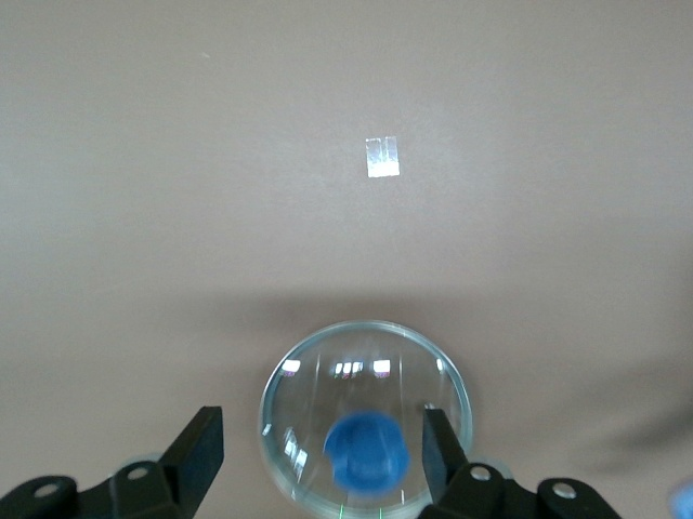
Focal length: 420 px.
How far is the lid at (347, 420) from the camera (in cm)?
34.0
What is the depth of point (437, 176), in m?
0.324
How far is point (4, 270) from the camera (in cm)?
33.9
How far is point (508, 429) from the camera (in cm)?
34.1
